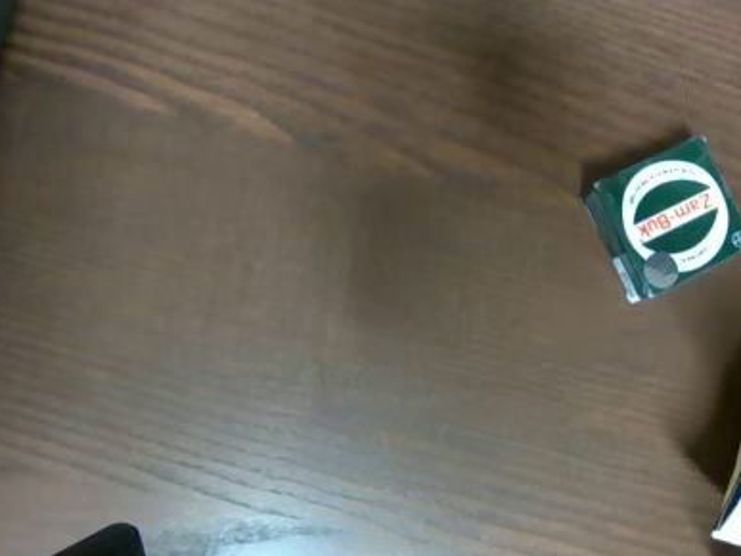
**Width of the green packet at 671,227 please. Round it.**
0.07 metres

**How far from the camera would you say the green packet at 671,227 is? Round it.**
Maybe 0.31 metres.

